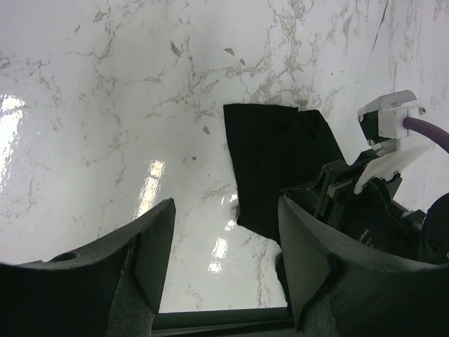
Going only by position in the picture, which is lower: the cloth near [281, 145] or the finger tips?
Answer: the finger tips
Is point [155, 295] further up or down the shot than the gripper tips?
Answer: down
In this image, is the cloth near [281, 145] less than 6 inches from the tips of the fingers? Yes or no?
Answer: no
